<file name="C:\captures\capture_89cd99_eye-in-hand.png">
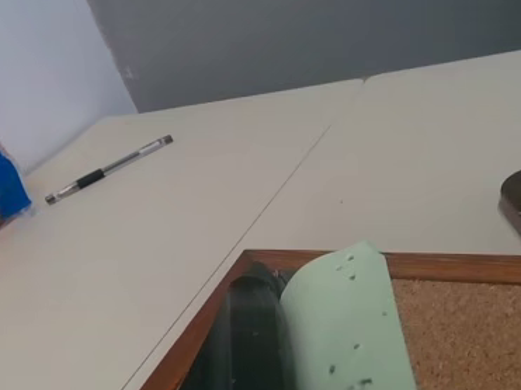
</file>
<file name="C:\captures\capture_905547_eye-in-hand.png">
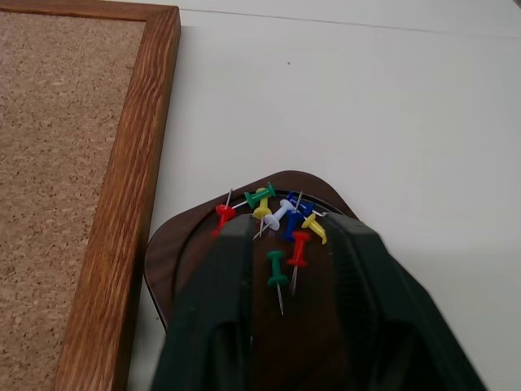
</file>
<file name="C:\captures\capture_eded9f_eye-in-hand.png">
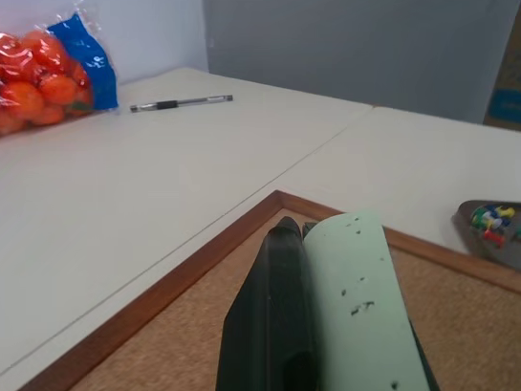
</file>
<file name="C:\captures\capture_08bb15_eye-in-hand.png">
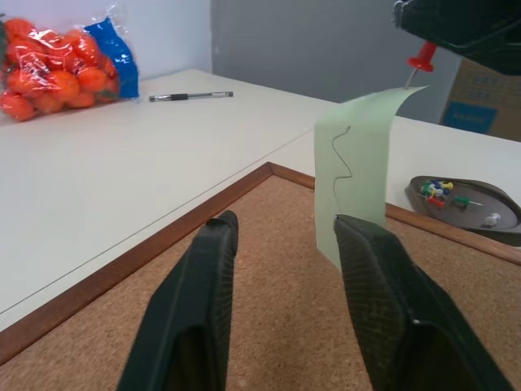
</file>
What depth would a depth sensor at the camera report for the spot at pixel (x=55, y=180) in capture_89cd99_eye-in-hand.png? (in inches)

Close to 24.7 inches.

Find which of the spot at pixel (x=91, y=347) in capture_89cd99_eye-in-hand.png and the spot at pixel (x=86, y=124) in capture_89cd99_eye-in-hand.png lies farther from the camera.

The farther one is the spot at pixel (x=86, y=124) in capture_89cd99_eye-in-hand.png.

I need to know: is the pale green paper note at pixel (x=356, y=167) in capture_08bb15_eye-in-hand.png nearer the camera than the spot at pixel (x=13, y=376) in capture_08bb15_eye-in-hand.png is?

yes

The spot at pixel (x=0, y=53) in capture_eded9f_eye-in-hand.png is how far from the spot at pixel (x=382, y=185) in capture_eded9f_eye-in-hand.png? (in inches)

Best guess: 17.1 inches.

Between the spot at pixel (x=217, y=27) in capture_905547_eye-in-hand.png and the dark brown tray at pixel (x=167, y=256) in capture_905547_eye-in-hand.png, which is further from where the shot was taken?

It would be the spot at pixel (x=217, y=27) in capture_905547_eye-in-hand.png.

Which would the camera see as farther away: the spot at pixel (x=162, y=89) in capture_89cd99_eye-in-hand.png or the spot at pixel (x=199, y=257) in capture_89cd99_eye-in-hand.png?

The spot at pixel (x=162, y=89) in capture_89cd99_eye-in-hand.png is more distant.

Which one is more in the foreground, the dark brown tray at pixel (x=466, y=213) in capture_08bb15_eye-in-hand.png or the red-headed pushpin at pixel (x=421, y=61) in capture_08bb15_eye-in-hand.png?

Pretty sure it's the red-headed pushpin.

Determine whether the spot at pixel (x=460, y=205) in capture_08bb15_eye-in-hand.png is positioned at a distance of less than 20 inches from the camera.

yes

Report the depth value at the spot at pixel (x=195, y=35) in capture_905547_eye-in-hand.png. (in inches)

It's roughly 8.6 inches from the lens.

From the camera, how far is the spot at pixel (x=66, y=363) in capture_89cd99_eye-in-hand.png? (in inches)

Roughly 12.2 inches from the viewpoint.

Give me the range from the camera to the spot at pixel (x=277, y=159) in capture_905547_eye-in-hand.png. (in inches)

The spot at pixel (x=277, y=159) in capture_905547_eye-in-hand.png sits about 6.6 inches away.

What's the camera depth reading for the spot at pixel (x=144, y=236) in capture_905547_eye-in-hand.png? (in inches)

5.1 inches from the camera.

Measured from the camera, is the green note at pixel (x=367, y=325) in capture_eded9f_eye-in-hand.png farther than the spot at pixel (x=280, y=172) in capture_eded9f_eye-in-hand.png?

no

